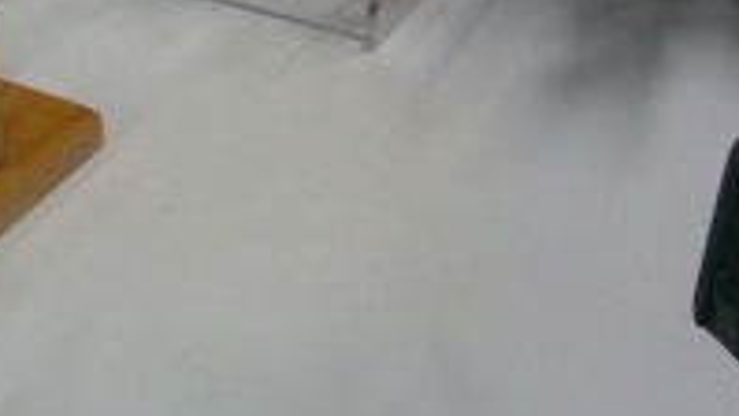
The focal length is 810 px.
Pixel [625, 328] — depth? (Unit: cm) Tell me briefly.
Close to 25.0 cm.

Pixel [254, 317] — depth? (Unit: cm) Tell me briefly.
Close to 23.1 cm.

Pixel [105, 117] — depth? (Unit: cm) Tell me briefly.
Close to 29.8 cm.

